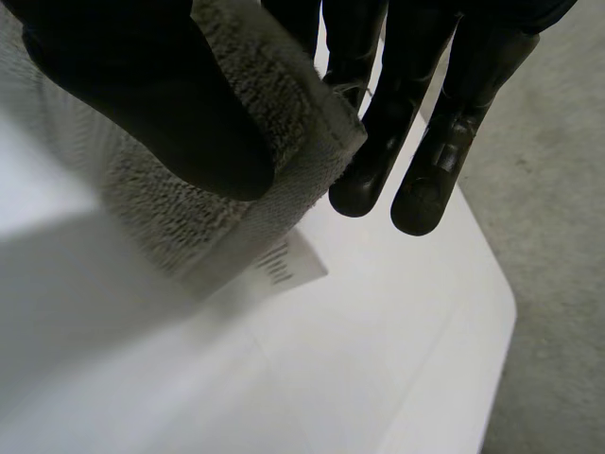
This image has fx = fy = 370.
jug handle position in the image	not in the image
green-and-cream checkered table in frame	no
